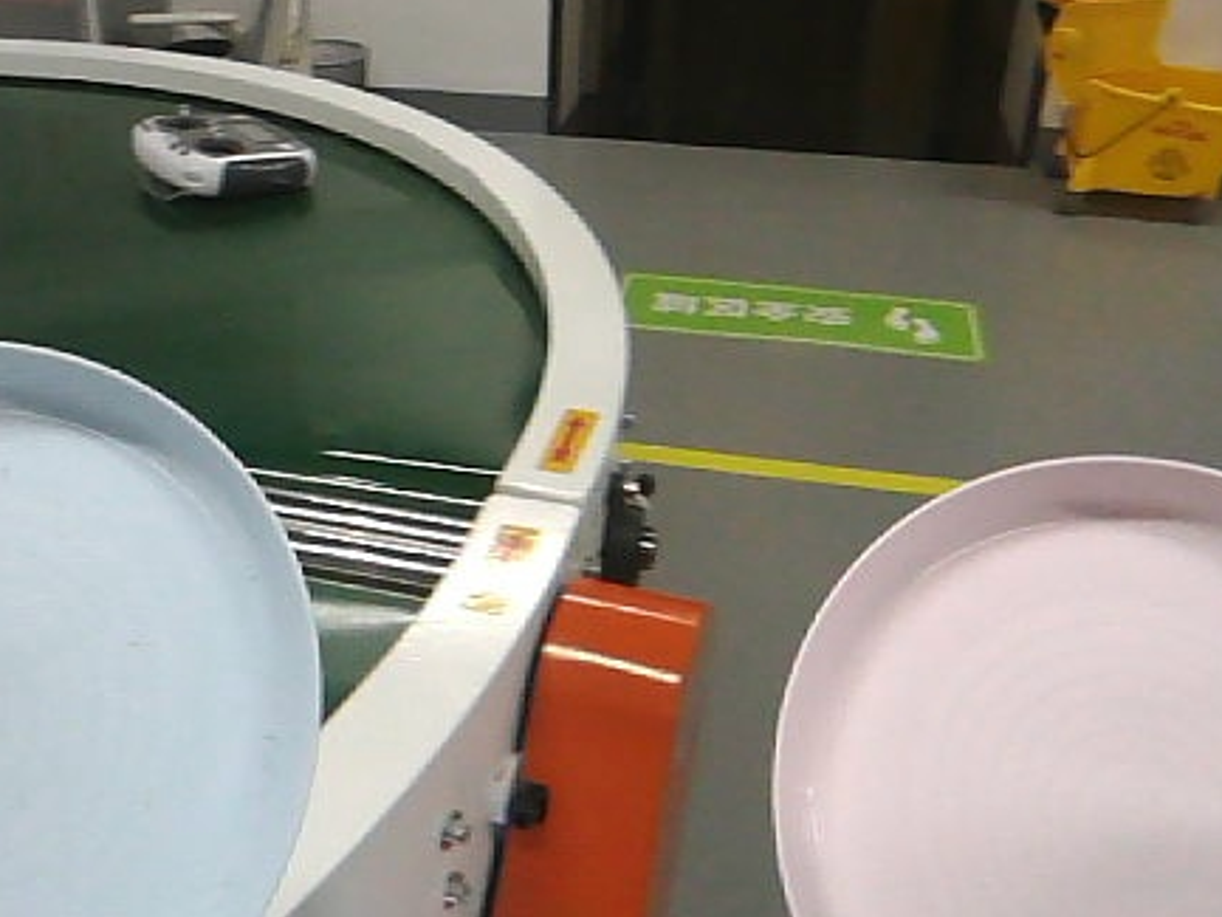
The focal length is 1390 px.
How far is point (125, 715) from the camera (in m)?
0.347
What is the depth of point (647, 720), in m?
0.753
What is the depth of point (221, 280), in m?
1.261
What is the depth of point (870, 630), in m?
0.390
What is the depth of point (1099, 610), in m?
0.384
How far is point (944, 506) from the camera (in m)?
0.385
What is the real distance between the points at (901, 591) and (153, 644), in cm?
20.4
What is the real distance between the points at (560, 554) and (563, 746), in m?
0.138
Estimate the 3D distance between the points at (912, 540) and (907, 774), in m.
0.063
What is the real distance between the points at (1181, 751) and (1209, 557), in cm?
5.4
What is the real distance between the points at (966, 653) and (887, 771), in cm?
4.0
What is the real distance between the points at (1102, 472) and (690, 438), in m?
0.561
